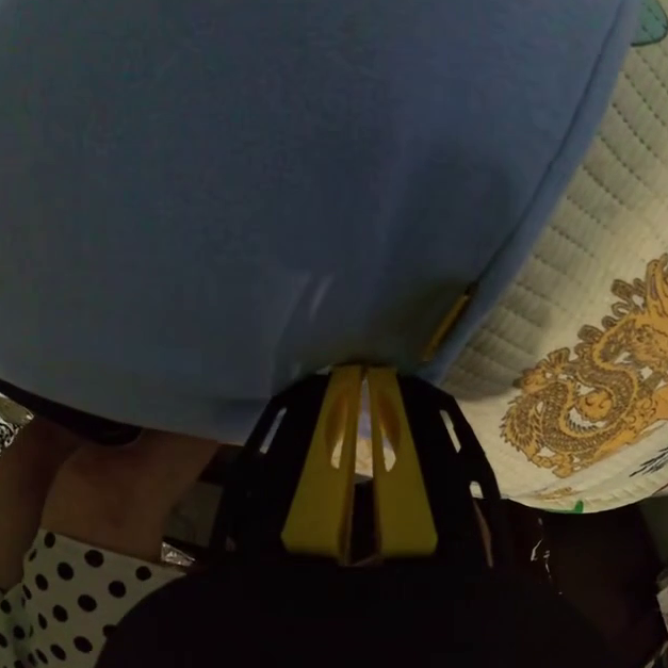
(1) how far is pixel (x=493, y=280) from pixel (x=437, y=327) in real life
In centimetres, please.
Solution: 2.9 centimetres
(2) Which of pixel (x=397, y=534) and pixel (x=437, y=327) is the camera farther from?
Solution: pixel (x=437, y=327)
(3) What's the z-distance of pixel (x=493, y=280) from the camera (centimetres)?
Solution: 9.8 centimetres
(4) the camera and pixel (x=574, y=406) more than 22 centimetres apart?
Solution: nope
(5) Range to pixel (x=269, y=270) (centimetres)?
Solution: 10.1 centimetres
(6) Say whether pixel (x=258, y=241) is located less than 4.3 centimetres from the camera that shot this.
Solution: nope
(7) In this picture, how far from the camera is pixel (x=553, y=286) (centimetres)?
Solution: 10.4 centimetres
